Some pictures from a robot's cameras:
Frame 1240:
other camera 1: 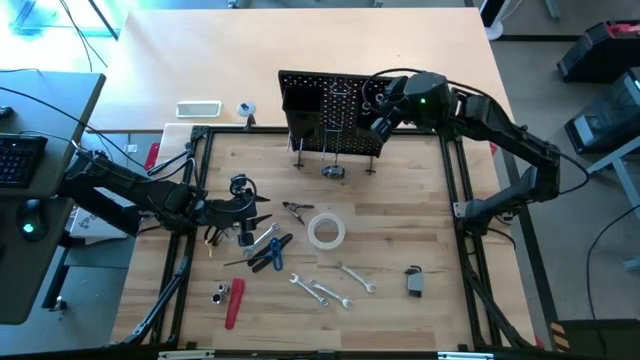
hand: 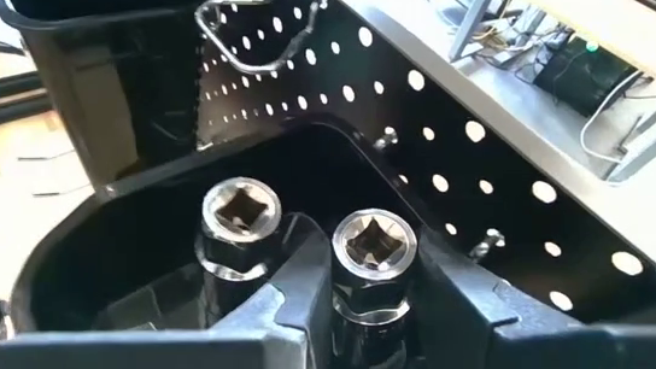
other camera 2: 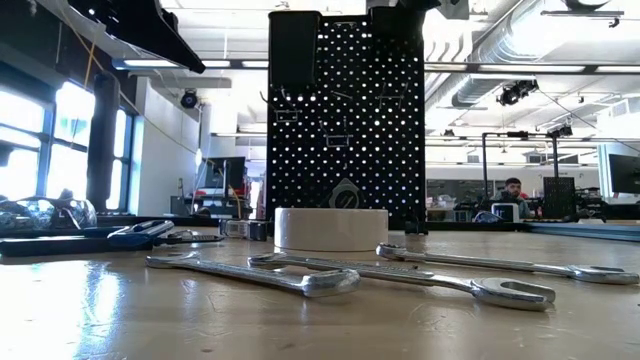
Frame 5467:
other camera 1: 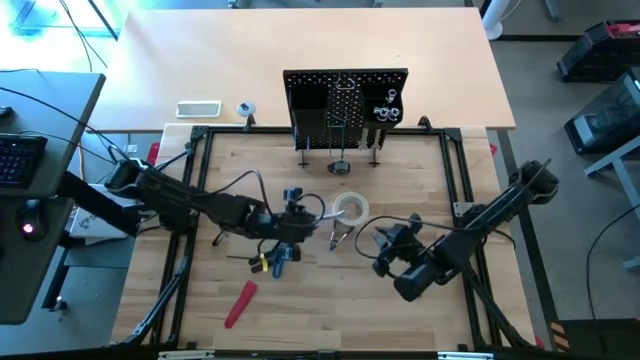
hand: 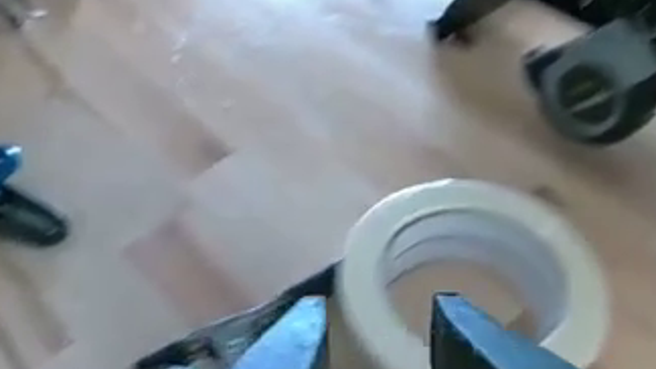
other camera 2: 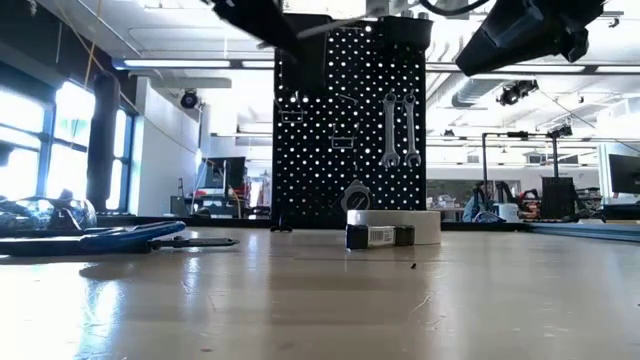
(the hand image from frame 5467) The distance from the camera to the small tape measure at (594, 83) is 34.0 cm.
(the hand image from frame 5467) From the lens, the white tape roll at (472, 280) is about 32.9 cm away.
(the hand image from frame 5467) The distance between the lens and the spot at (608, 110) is 33.9 cm.
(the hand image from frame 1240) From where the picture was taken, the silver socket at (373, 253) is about 9.5 cm away.
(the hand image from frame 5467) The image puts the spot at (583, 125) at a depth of 35.4 cm.
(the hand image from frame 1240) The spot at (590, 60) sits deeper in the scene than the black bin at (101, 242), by 223.3 cm.
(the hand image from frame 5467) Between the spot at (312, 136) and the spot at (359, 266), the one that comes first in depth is the spot at (359, 266).
